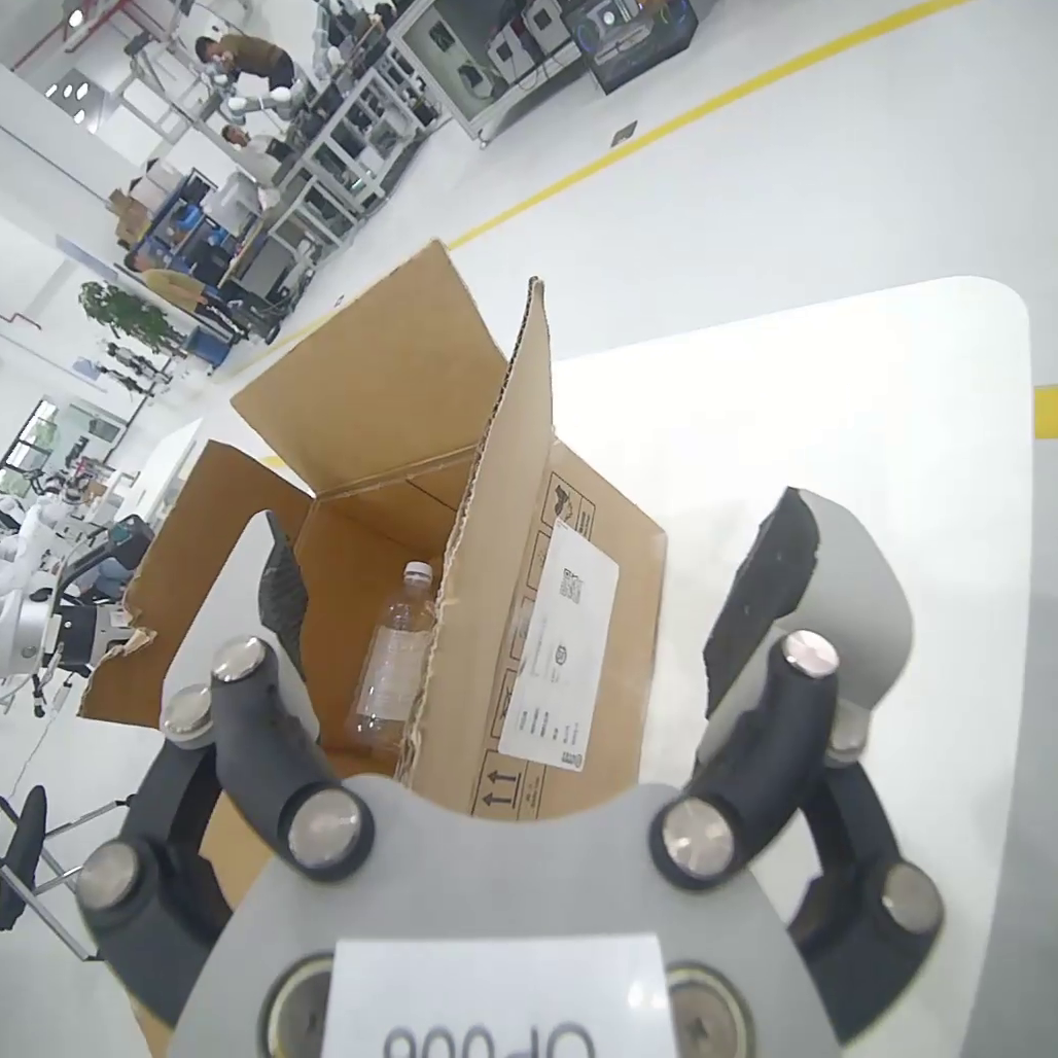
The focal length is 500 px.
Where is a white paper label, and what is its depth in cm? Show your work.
Pixel: (553, 705)
Edge pixels: (539, 761), (593, 545)
Size in the image = sqrt((593 - 539)^2 + (761 - 545)^2) = 223 px
Real size: about 12.6 cm
Distance from the camera = focal length * real size / size in the image = 500 * 12.6 / 223 = 28.3 cm
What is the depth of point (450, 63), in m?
3.101
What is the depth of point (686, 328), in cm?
137.3
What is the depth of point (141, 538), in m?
0.480
